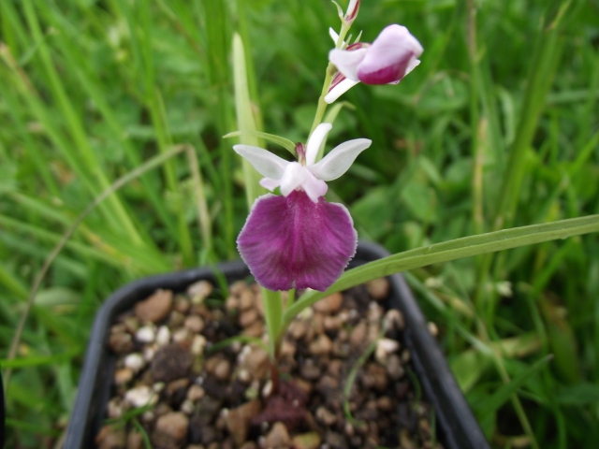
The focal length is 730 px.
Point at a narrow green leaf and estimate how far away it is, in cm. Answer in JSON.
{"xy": [266, 137], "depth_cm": 12.6}
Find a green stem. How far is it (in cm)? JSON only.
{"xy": [328, 80], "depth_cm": 12.9}
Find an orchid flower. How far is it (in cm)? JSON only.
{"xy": [299, 217], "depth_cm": 13.2}
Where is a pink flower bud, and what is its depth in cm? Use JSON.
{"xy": [375, 60], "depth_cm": 11.5}
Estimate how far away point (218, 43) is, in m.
0.18
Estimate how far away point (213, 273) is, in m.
0.20
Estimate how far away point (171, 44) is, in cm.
24.6
